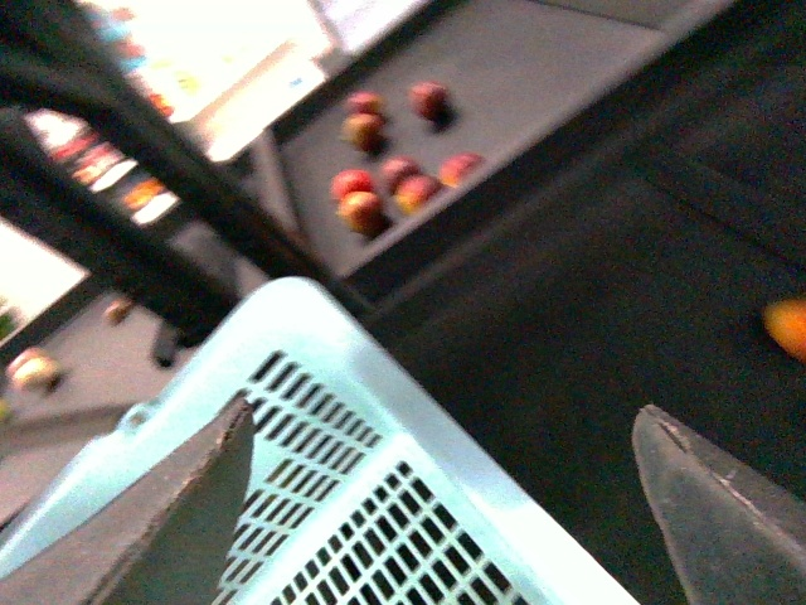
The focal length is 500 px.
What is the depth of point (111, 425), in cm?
27.9
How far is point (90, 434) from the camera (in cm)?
27.3
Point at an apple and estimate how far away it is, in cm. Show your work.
Location: (421, 188)
Opposite edges: (400, 205), (431, 176)
Size in pixels = √((431 - 400)² + (205 - 176)²) = 42 px
True size ≈ 7.3 cm
Depth = focal length · true size / size in pixels = 500 · 7.3 / 42 = 86.9 cm
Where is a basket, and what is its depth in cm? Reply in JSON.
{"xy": [375, 504], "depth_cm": 41.6}
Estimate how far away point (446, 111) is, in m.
1.049
